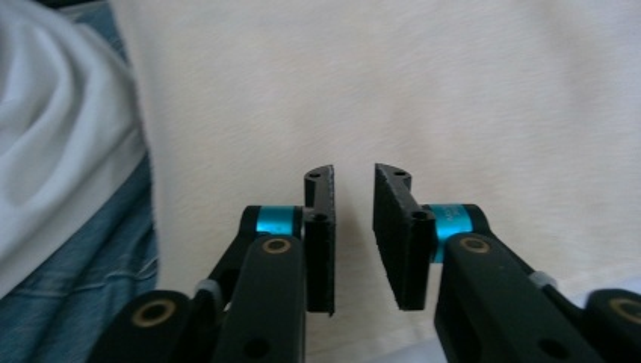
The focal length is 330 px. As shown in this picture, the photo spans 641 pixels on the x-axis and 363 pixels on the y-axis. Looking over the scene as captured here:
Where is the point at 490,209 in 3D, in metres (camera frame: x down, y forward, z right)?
(0.012, 0.134, 0.070)

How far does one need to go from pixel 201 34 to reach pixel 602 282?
0.728ft

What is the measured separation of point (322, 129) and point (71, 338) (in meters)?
0.179

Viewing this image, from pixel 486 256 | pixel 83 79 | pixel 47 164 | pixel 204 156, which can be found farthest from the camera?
pixel 83 79

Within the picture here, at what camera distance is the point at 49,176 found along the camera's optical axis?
0.603ft

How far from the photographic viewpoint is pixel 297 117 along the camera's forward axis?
16.5 centimetres

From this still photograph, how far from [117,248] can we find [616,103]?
28.7 cm

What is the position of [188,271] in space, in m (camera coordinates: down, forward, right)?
(0.038, 0.136, -0.055)

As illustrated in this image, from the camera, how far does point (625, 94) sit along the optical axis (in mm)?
157

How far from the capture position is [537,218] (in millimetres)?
132

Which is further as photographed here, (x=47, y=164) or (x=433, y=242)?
(x=47, y=164)

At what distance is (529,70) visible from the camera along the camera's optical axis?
167mm

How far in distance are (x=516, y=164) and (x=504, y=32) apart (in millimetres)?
85

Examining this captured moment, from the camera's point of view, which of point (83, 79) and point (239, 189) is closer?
point (239, 189)

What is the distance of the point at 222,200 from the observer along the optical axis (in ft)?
0.486

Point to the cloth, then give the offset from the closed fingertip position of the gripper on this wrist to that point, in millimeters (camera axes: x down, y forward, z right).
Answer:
[455,91], offset (-51, 50, 59)

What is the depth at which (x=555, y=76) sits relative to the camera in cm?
16.4

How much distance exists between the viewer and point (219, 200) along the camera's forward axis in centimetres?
14.8
